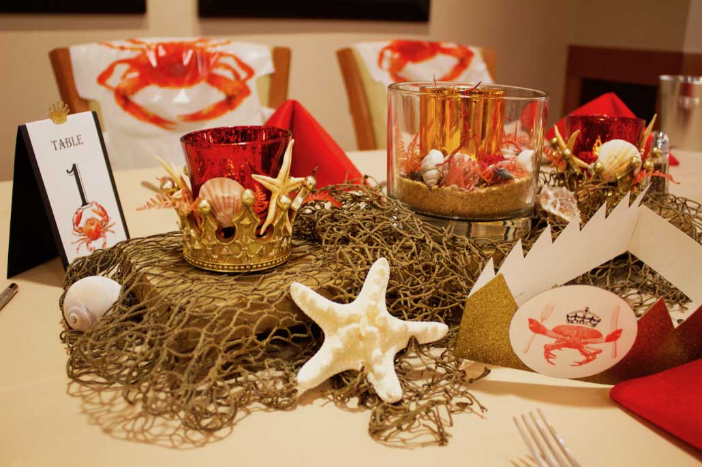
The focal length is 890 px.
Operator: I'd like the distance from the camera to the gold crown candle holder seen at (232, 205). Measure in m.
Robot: 0.753 m
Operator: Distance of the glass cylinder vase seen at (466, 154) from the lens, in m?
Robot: 0.855 m
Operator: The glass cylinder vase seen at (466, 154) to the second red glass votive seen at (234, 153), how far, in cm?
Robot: 23.3 cm
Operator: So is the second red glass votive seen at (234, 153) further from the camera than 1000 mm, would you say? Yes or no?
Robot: No
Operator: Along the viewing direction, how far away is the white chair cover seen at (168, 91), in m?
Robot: 1.494 m
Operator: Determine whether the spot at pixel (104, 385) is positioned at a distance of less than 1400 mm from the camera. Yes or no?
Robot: Yes
